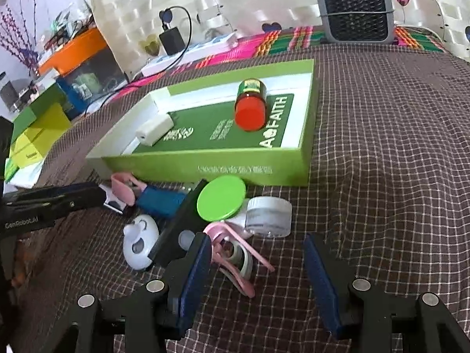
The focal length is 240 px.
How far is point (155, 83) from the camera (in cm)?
40.8
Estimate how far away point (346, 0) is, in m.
0.267
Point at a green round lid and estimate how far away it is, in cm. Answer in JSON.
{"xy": [221, 198], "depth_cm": 14.3}
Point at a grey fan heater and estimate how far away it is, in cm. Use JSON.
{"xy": [356, 8], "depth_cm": 27.1}
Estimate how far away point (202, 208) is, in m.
0.143
